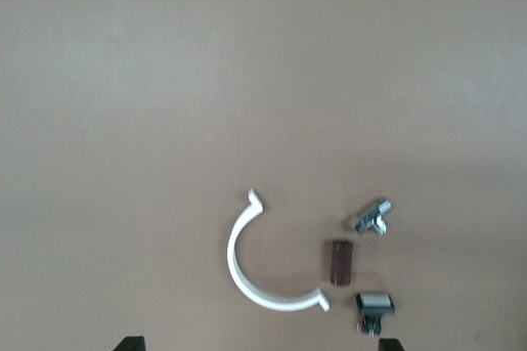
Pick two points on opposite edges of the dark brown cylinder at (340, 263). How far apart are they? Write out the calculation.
Actual span ~ 6.3 cm
Endpoints: (340, 285), (342, 240)
Span in the image = sqrt((342 - 340)**2 + (285 - 240)**2) = 45 px
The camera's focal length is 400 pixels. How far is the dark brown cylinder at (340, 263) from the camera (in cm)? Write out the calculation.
Depth = focal length * actual span / span in the image = 400 * 6.3 / 45 = 56.0 cm
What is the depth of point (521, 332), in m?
0.608
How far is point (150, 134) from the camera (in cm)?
52.3
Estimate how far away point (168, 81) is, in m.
0.506
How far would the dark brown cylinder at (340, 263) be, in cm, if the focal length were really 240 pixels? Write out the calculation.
Depth = focal length * actual span / span in the image = 240 * 6.3 / 45 = 33.6 cm
